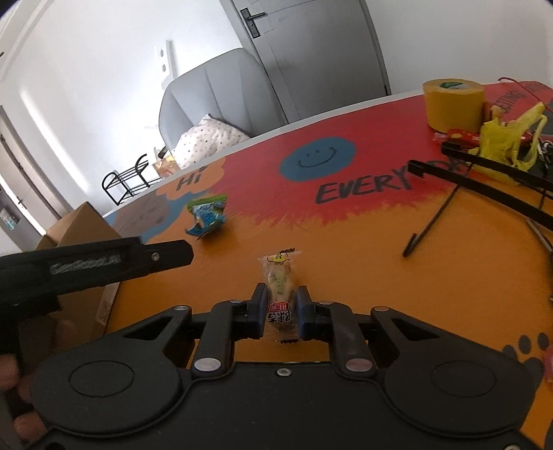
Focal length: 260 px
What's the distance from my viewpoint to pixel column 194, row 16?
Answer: The camera is 120.8 centimeters from pixel column 194, row 16.
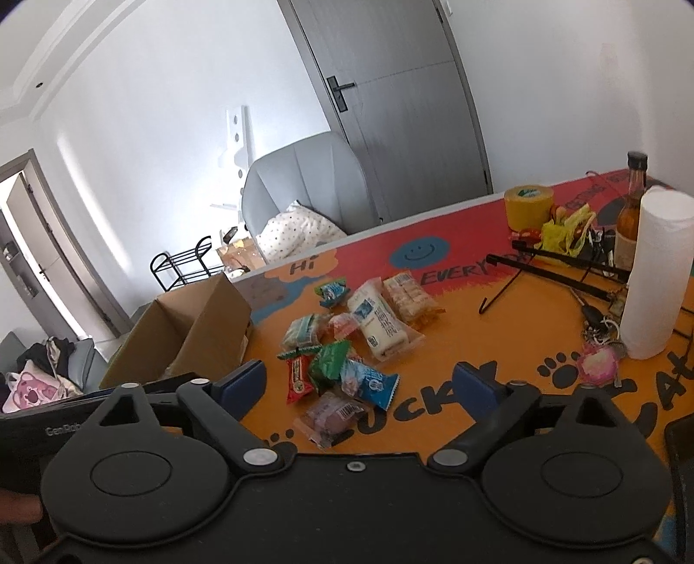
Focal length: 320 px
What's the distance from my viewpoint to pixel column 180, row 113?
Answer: The camera is 169.0 centimeters from pixel column 180, row 113.
